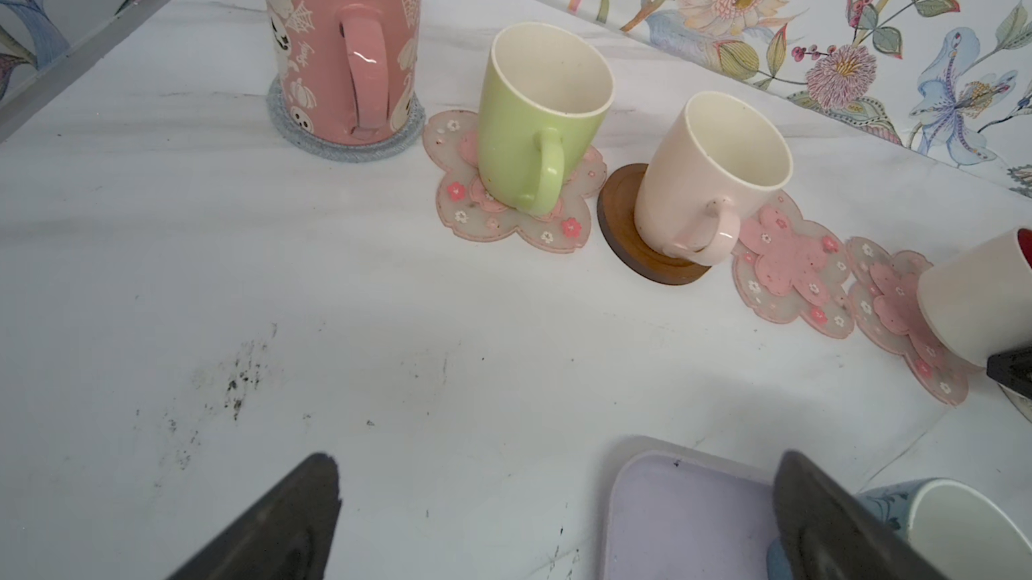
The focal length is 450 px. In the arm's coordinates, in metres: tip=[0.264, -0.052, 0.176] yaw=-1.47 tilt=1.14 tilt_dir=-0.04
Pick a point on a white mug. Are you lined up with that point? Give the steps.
White mug: pixel (681, 186)
Spot straight below the gripper: (449, 546)
Error right in the picture ≈ 0.116 m
Error up in the picture ≈ 0.181 m
Picture right, in the arm's axes = (cos(yaw), sin(yaw)) = (cos(-1.47), sin(-1.47)) = (0.101, -0.995)
Picture up, in the arm's axes = (-sin(yaw), cos(yaw)) = (0.995, 0.101)
Move = error right · picture right + error up · picture up = 0.116 · (0.101, -0.995) + 0.181 · (0.995, 0.101) = (0.192, -0.097) m
Target = tip + move = (0.264, -0.052) + (0.192, -0.097) = (0.456, -0.149) m
Length of the move = √(0.192² + (-0.097)²) = 0.215 m
Lined up (within 0.02 m)? 0.215 ≥ 0.02, so no
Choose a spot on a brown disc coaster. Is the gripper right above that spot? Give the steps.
Brown disc coaster: pixel (664, 270)
Spot straight below the gripper: (449, 546)
Error right in the picture ≈ 0.141 m
Error up in the picture ≈ 0.169 m
Picture right, in the arm's axes = (cos(yaw), sin(yaw)) = (cos(-1.47), sin(-1.47)) = (0.101, -0.995)
Picture up, in the arm's axes = (-sin(yaw), cos(yaw)) = (0.995, 0.101)
Move = error right · picture right + error up · picture up = 0.141 · (0.101, -0.995) + 0.169 · (0.995, 0.101) = (0.182, -0.123) m
Target = tip + move = (0.264, -0.052) + (0.182, -0.123) = (0.446, -0.175) m
Length of the move = √(0.182² + (-0.123)²) = 0.220 m
Lined up (within 0.02 m)? 0.220 ≥ 0.02, so no
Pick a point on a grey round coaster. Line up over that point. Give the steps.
Grey round coaster: pixel (319, 147)
Spot straight below the gripper: (449, 546)
Error right in the picture ≈ -0.120 m
Error up in the picture ≈ 0.215 m
Picture right, in the arm's axes = (cos(yaw), sin(yaw)) = (cos(-1.47), sin(-1.47)) = (0.101, -0.995)
Picture up, in the arm's axes = (-sin(yaw), cos(yaw)) = (0.995, 0.101)
Move = error right · picture right + error up · picture up = -0.120 · (0.101, -0.995) + 0.215 · (0.995, 0.101) = (0.202, 0.141) m
Target = tip + move = (0.264, -0.052) + (0.202, 0.141) = (0.466, 0.089) m
Length of the move = √(0.202² + 0.141²) = 0.246 m
Lined up before moving (within 0.02 m)? 0.246 ≥ 0.02, so no
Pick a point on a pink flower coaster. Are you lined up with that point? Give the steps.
Pink flower coaster: pixel (480, 220)
Spot straight below the gripper: (449, 546)
Error right in the picture ≈ -0.003 m
Error up in the picture ≈ 0.186 m
Picture right, in the arm's axes = (cos(yaw), sin(yaw)) = (cos(-1.47), sin(-1.47)) = (0.101, -0.995)
Picture up, in the arm's axes = (-sin(yaw), cos(yaw)) = (0.995, 0.101)
Move = error right · picture right + error up · picture up = -0.003 · (0.101, -0.995) + 0.186 · (0.995, 0.101) = (0.185, 0.022) m
Target = tip + move = (0.264, -0.052) + (0.185, 0.022) = (0.449, -0.030) m
Length of the move = √(0.185² + 0.022²) = 0.186 m
Lined up (within 0.02 m)? 0.186 ≥ 0.02, so no
